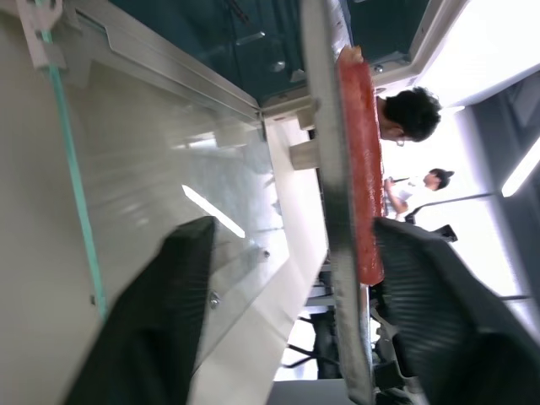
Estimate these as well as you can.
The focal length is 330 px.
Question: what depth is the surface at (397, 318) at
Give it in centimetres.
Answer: About 8.0 centimetres

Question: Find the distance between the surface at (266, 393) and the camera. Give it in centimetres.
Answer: About 29.3 centimetres

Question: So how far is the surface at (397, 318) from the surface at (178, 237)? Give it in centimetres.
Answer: About 5.7 centimetres

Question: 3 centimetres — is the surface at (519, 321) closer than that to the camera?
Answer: No

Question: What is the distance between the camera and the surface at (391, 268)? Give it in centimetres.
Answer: About 8.5 centimetres

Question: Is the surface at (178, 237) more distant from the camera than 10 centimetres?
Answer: No

